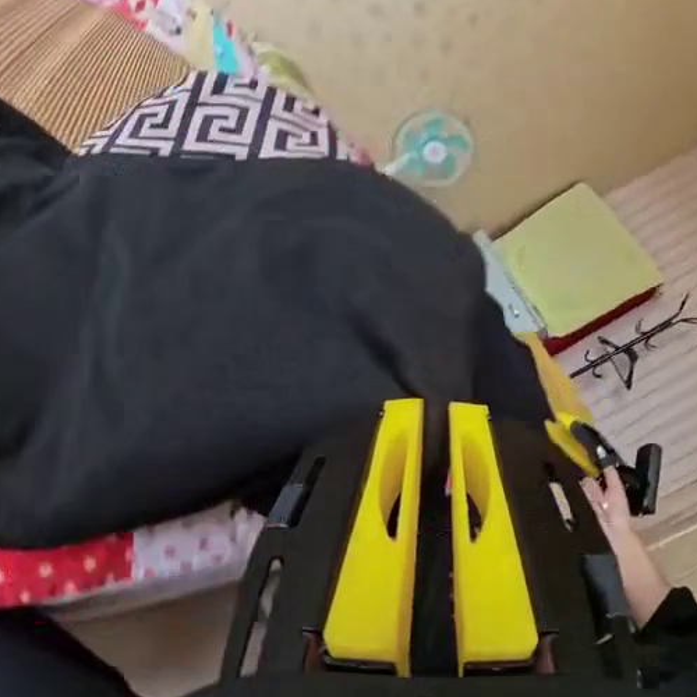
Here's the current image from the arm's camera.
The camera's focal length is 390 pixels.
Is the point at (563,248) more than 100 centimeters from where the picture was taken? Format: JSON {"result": true}
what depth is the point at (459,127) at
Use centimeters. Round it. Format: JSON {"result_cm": 151}
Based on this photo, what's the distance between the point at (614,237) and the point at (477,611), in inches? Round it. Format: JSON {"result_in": 106}
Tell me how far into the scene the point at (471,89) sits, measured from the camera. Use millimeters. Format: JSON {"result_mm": 1628}
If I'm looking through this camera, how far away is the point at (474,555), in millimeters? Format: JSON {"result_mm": 67}
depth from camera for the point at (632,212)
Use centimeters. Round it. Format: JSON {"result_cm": 229}
